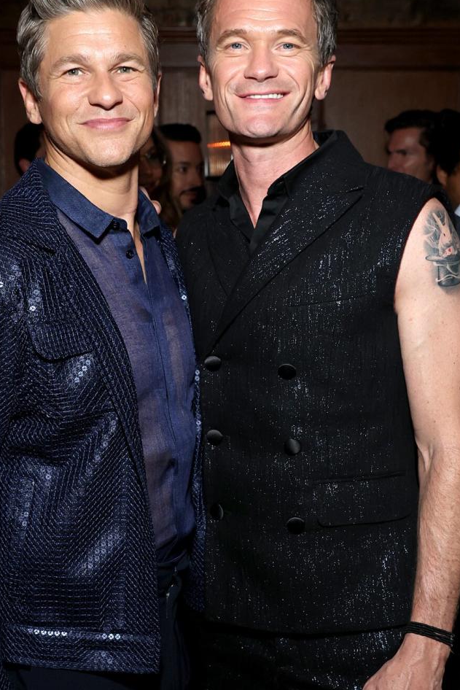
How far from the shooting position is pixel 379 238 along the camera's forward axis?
1524mm

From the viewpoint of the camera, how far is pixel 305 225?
157 centimetres

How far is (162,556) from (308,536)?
252mm

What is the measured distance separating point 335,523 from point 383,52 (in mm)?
5178

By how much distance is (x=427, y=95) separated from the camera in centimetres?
621

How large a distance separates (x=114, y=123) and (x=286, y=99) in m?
0.31

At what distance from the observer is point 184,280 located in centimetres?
174

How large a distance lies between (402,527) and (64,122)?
88cm

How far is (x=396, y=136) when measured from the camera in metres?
4.77

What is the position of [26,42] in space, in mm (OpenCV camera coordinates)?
(-342, -506, 1569)

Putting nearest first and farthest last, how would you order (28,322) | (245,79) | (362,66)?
1. (28,322)
2. (245,79)
3. (362,66)

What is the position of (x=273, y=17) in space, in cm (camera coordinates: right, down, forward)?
(7, -56, 162)

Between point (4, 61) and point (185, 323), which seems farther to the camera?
point (4, 61)

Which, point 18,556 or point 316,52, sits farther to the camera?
point 316,52

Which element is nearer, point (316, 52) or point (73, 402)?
point (73, 402)

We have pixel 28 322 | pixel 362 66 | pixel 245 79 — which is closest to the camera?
pixel 28 322

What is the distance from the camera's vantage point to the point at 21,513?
1402 mm

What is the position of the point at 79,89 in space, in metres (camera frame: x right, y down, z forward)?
(-0.24, -0.41, 1.51)

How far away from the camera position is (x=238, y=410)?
5.20ft

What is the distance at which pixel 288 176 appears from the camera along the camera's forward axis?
5.32 feet

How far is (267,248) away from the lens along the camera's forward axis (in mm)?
1576

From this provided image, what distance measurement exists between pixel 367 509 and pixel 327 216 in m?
0.50

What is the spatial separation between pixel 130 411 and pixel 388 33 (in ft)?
17.3
